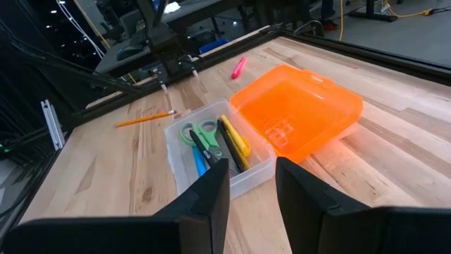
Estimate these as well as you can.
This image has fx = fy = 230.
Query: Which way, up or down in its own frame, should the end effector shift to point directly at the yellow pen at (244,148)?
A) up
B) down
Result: B
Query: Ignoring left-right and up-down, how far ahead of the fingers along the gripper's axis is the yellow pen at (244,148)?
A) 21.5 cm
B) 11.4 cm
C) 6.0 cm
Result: A
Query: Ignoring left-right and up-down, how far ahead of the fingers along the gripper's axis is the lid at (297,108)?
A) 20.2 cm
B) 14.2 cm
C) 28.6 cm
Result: C
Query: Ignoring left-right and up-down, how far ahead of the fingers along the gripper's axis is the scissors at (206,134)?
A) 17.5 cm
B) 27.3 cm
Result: B
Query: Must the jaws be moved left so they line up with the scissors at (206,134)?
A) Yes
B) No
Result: A
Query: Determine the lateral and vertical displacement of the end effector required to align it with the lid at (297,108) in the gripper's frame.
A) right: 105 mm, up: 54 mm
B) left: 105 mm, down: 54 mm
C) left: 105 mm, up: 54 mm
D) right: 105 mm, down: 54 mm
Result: D
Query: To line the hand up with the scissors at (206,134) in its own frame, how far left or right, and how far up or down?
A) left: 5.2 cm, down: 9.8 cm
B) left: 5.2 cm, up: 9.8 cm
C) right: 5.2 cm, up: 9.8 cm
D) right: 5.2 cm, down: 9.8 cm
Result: A
